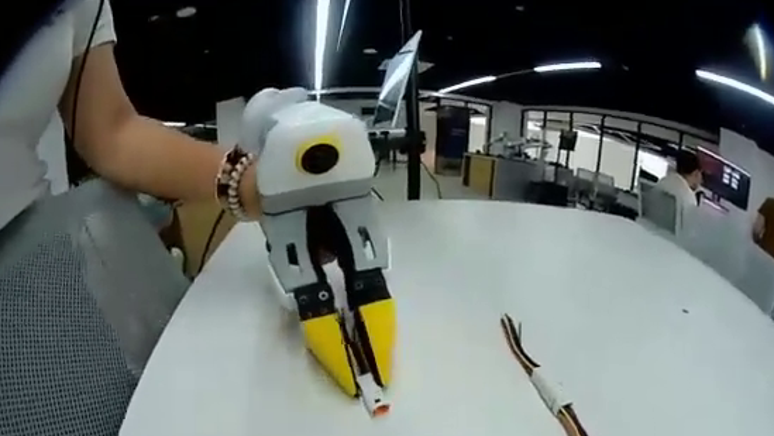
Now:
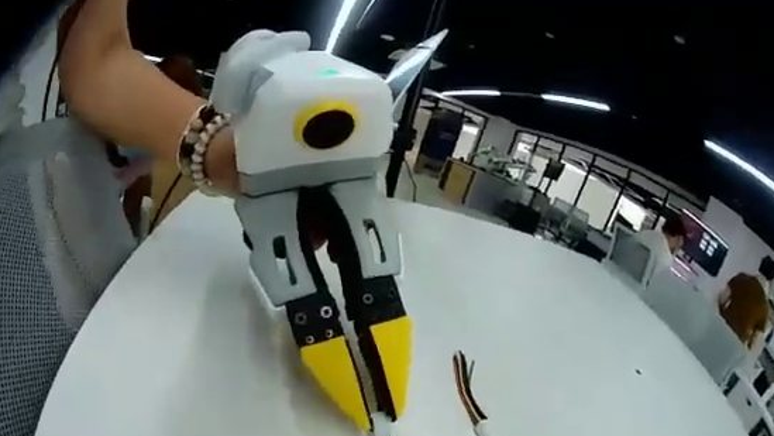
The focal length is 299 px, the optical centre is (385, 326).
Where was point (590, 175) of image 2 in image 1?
[603, 137]
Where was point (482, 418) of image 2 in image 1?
[535, 366]
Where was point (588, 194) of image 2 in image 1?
[607, 156]
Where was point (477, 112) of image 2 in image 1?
[479, 101]
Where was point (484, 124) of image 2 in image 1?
[490, 112]
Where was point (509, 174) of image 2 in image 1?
[527, 155]
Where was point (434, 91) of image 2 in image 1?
[432, 90]
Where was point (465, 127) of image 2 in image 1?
[473, 119]
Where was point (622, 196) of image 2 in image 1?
[639, 151]
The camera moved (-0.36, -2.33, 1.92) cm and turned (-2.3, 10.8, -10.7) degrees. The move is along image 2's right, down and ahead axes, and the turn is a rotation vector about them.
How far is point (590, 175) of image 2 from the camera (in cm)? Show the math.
Match in image 1: (603, 137)
Lens distortion: too large to triangulate
Depth ≈ 442.5 cm
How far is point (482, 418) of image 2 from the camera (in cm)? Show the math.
Match in image 1: (535, 366)
Lens distortion: too large to triangulate
Depth ≈ 17.4 cm
